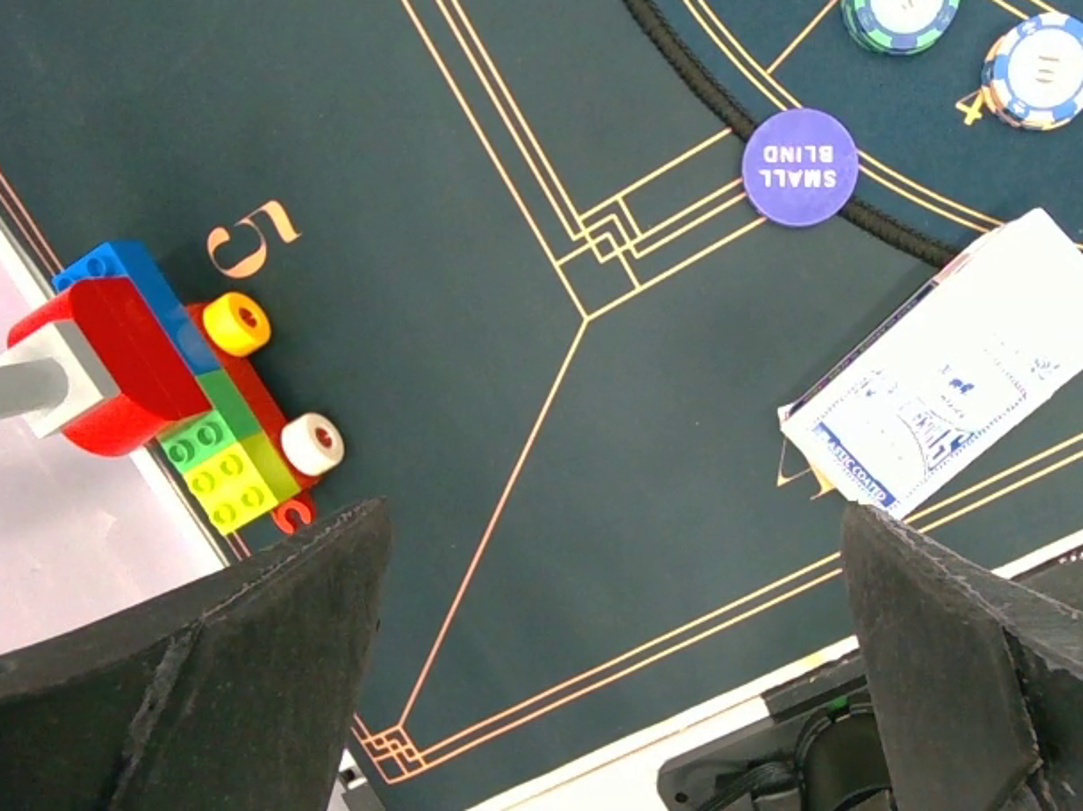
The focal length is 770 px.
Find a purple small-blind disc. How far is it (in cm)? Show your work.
Pixel: (798, 152)
Edges: (800, 109), (800, 227)
Apparent size = 227 − 109 = 118 px
True size ≈ 4.7 cm
Distance from the camera = focal length × true size / apparent size = 770 × 4.7 / 118 = 30.7 cm
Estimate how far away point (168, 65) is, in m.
0.342
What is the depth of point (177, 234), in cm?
35.6
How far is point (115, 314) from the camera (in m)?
0.293
